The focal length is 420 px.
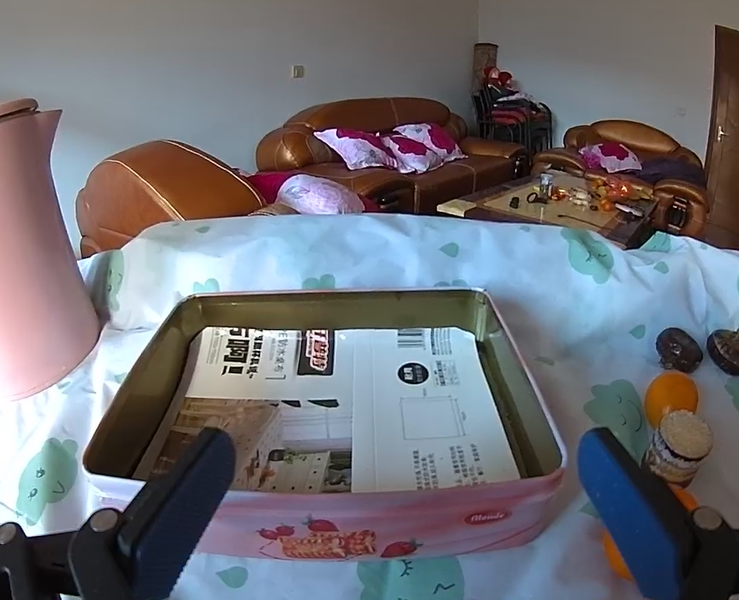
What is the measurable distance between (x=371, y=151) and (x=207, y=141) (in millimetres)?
1011

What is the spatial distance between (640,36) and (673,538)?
4.633 m

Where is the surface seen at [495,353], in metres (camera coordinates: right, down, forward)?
(0.075, 0.032, 0.238)

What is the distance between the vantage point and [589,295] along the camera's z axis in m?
0.269

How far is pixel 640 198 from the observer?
190.8 centimetres

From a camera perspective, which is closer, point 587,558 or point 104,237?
point 587,558

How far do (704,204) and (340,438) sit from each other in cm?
346.2

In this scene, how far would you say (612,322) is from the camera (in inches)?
10.31

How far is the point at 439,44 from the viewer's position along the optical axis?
348.3cm

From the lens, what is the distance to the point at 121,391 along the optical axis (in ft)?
0.572

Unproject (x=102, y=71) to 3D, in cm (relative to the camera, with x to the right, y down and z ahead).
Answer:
(-145.5, -121.7, 161.5)

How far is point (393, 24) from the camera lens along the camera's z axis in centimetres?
300.7

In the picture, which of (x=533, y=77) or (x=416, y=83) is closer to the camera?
(x=416, y=83)

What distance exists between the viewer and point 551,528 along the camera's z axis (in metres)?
0.151

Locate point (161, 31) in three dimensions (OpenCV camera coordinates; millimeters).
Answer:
(-1218, -1526, 1769)

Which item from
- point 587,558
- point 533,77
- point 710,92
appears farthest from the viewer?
point 533,77

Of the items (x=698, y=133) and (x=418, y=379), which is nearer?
(x=418, y=379)

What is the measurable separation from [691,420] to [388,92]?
355.5 cm

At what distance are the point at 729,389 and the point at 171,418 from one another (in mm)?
376

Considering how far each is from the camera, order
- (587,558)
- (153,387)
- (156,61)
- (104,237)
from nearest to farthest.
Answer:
(587,558) < (153,387) < (104,237) < (156,61)

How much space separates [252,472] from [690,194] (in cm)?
346.7

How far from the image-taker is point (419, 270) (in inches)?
11.68

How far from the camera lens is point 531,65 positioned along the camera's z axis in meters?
3.686
